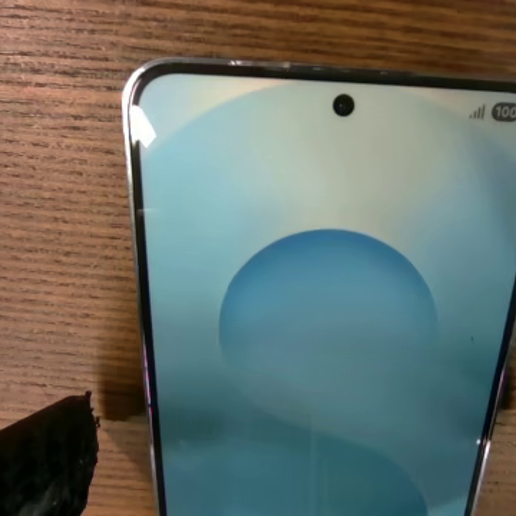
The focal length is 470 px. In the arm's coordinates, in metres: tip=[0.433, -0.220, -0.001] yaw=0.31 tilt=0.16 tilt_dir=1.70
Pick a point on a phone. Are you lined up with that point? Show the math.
Phone: pixel (337, 187)
Going straight down, the gripper lands at: (315, 412)
Gap right in the image ≈ 0.004 m
Gap up in the image ≈ 0.048 m
Image right, in the arm's axes = (cos(yaw), sin(yaw)) = (cos(0.31), sin(0.31)) = (0.952, 0.305)
Image up, in the arm's axes = (-sin(yaw), cos(yaw)) = (-0.305, 0.952)
Move = gap right * image right + gap up * image up = 0.004 * (0.952, 0.305) + 0.048 * (-0.305, 0.952) = (-0.011, 0.047) m
Goal = tip + move = (0.433, -0.220) + (-0.011, 0.047) = (0.422, -0.173) m
Length of the move = sqrt((-0.011)^2 + 0.047^2) = 0.048 m
Lined up (within 0.02 m)? 0.048 >= 0.02, so no
